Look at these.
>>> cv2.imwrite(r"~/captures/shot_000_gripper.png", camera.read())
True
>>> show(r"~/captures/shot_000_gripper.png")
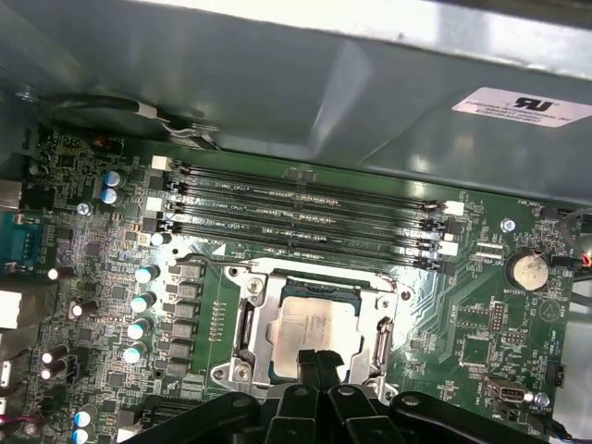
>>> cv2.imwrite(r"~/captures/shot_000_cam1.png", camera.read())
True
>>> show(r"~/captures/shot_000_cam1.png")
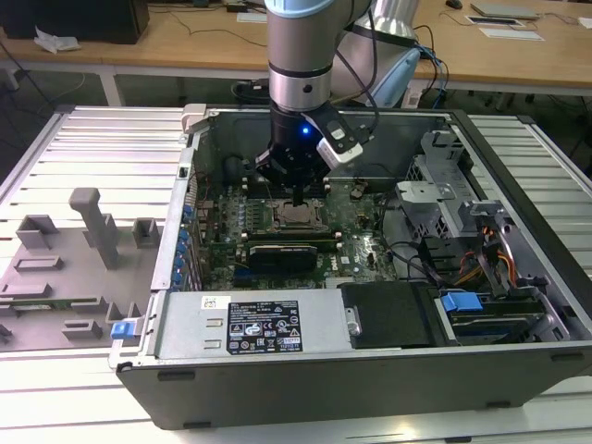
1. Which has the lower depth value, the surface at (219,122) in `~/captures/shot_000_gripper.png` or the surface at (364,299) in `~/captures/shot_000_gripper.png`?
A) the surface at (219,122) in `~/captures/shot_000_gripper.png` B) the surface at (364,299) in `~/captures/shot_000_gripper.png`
A
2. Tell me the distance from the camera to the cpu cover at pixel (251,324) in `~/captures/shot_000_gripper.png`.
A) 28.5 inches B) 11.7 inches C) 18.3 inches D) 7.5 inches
D
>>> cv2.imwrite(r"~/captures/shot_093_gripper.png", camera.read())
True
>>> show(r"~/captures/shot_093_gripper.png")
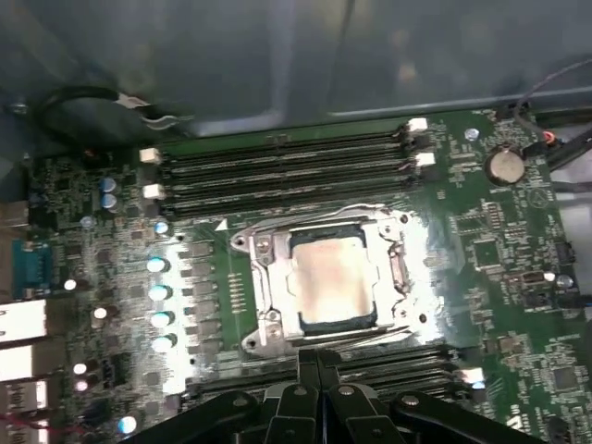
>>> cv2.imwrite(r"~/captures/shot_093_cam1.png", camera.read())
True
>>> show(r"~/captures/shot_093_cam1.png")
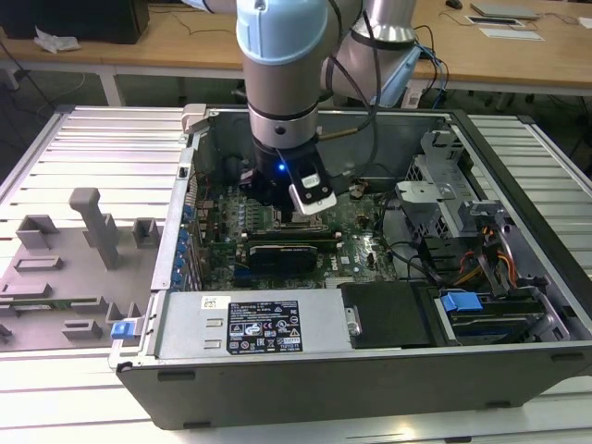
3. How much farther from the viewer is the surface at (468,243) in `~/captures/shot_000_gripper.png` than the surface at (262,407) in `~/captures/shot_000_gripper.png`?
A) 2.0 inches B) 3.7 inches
B
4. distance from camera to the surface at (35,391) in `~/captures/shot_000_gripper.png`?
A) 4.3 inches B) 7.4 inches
B
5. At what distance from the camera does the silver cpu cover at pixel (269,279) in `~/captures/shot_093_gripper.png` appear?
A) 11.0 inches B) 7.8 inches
B
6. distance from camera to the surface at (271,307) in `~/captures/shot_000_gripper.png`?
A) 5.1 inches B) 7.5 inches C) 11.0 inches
B
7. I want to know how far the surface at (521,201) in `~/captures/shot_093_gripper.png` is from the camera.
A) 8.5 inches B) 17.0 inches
A
